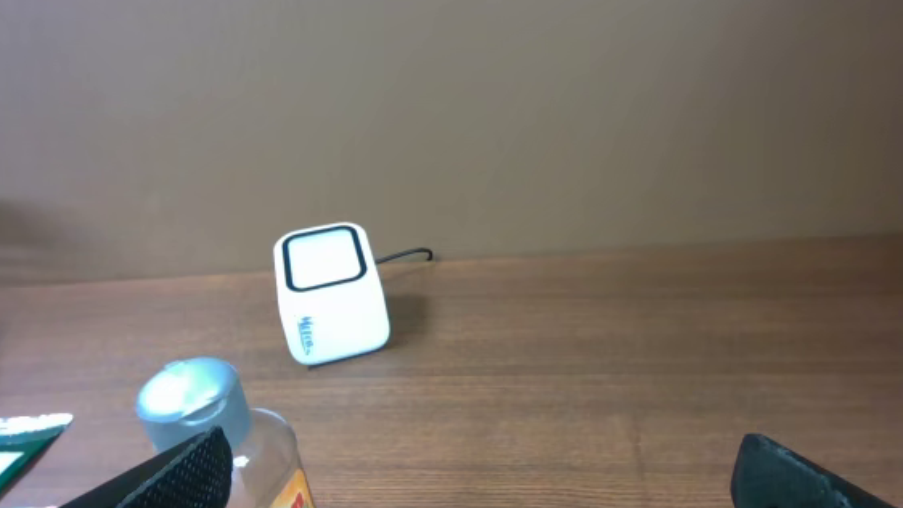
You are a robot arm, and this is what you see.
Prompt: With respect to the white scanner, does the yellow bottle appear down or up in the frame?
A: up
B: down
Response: B: down

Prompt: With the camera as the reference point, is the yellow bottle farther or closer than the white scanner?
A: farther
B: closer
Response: B: closer

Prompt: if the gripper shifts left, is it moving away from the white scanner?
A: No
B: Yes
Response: A: No

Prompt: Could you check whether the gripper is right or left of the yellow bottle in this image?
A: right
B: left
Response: A: right

